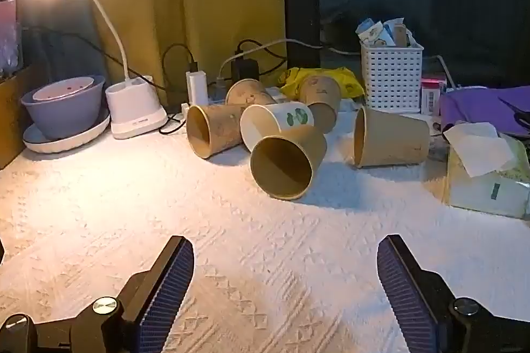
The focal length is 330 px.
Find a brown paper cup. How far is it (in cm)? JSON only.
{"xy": [385, 138], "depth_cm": 36.2}
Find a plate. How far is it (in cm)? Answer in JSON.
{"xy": [34, 140], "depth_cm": 46.1}
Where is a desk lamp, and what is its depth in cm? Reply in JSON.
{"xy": [136, 109], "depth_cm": 54.6}
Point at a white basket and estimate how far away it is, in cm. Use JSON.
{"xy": [391, 70], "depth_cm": 51.8}
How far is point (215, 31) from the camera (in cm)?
55.0
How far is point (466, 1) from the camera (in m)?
0.667
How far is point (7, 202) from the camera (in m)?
0.335
